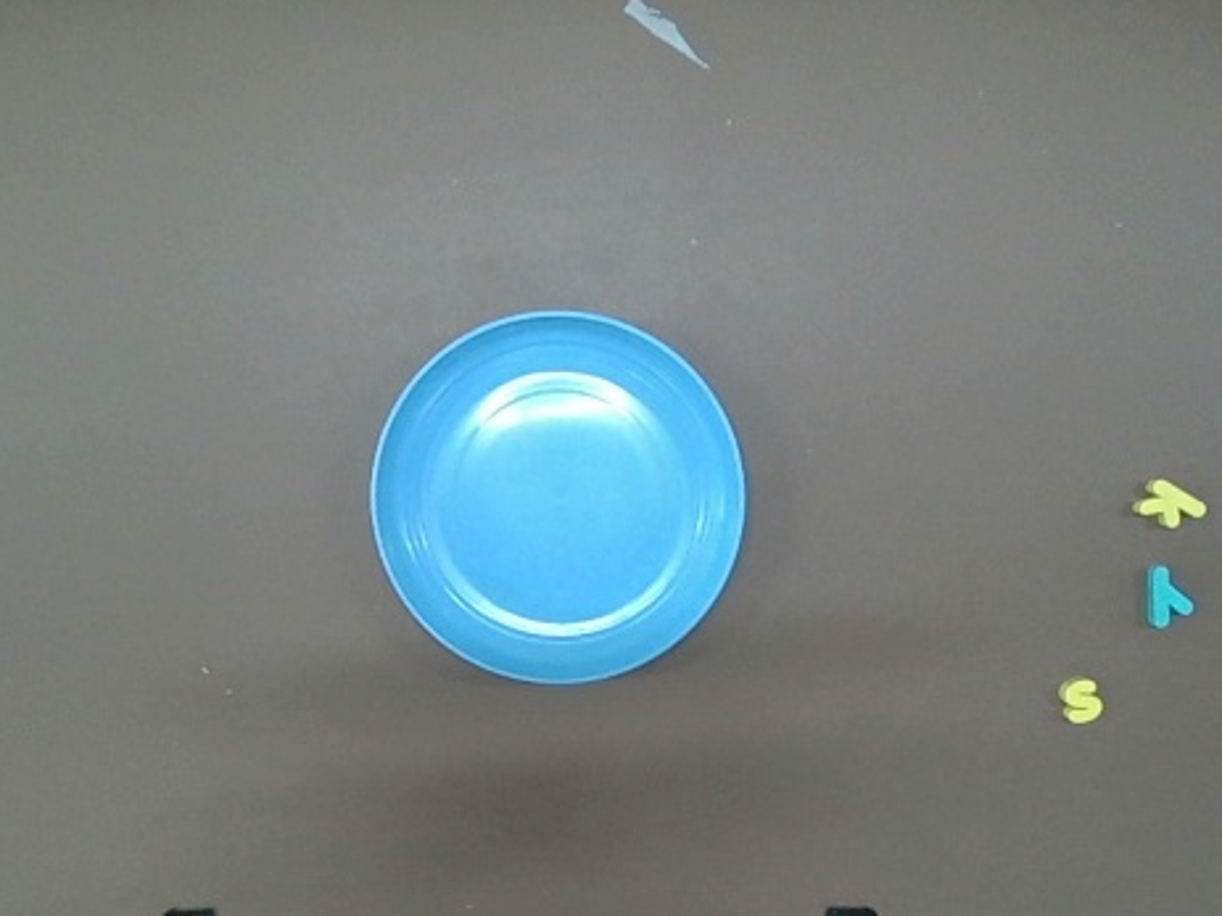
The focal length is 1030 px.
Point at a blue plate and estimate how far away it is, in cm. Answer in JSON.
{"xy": [560, 473], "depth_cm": 55.5}
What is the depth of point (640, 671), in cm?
57.4
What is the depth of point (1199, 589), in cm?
57.0
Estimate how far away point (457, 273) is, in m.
0.552
